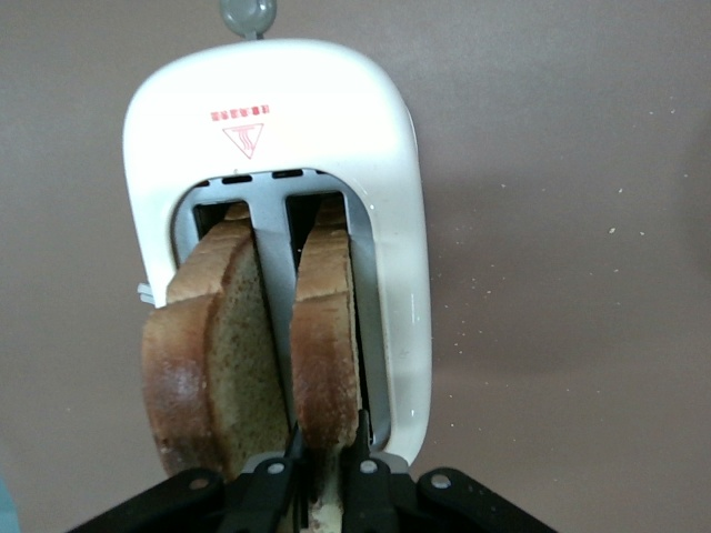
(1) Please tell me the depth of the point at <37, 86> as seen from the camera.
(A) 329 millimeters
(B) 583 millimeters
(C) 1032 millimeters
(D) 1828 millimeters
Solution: (A) 329 millimeters
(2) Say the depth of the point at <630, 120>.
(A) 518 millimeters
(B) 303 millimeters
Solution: (B) 303 millimeters
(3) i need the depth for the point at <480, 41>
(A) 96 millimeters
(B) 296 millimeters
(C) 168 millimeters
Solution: (B) 296 millimeters
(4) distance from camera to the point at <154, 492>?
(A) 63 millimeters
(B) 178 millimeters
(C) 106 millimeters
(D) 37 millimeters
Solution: (C) 106 millimeters
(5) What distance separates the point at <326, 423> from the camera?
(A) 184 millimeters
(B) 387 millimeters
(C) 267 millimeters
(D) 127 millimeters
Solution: (D) 127 millimeters
